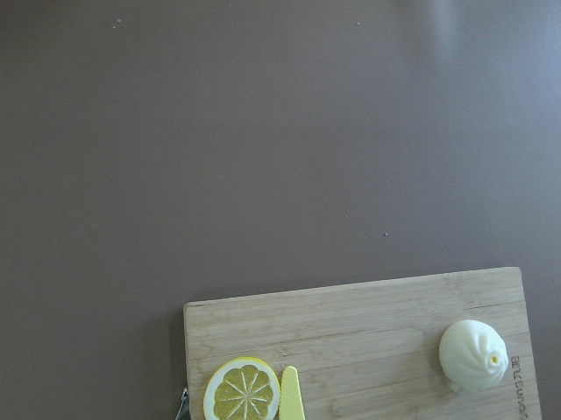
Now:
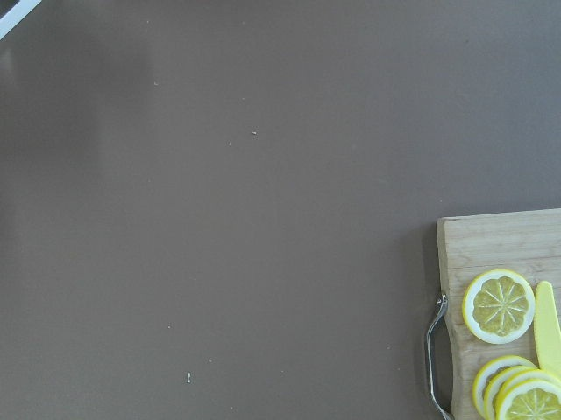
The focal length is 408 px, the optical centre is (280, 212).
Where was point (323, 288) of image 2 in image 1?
[46, 391]
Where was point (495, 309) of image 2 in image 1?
[238, 401]
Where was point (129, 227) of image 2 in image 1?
out of view
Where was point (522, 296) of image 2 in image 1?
[267, 384]
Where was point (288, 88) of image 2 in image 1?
[16, 160]
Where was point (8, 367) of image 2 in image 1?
out of view
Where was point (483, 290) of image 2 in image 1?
[225, 382]
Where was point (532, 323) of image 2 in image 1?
[277, 413]
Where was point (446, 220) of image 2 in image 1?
[188, 306]
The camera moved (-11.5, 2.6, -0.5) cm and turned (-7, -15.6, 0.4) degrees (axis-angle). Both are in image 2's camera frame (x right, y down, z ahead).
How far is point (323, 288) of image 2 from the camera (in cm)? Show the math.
In image 1: (46, 391)
Lens distortion: small
Without the rotation = (46, 391) rotated by (7, 15.6, -0.4) degrees = (184, 320)
Disparity in x = 184 − 323 = -139 px
Pixels from centre = 184 − 280 = -96 px
Depth = (focal length × move right − pixels from centre × move ahead) ÷ disparity = (408 × (-11.5) − (-96) × (-0.5)) ÷ (-139) = (-4692 − 48) ÷ (-139) = -4740 ÷ (-139) = 34.1 cm
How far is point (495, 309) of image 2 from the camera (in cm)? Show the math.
In image 1: (238, 401)
Lens distortion: small
Without the rotation = (238, 401) rotated by (7, 15.6, -0.4) degrees = (351, 345)
Disparity in x = 351 − 495 = -144 px
Pixels from centre = 351 − 280 = 71 px
Depth = (focal length × move right − pixels from centre × move ahead) ÷ disparity = (408 × (-11.5) − 71 × (-0.5)) ÷ (-144) = (-4692 − (-35.5)) ÷ (-144) = -4656.5 ÷ (-144) = 32.3 cm
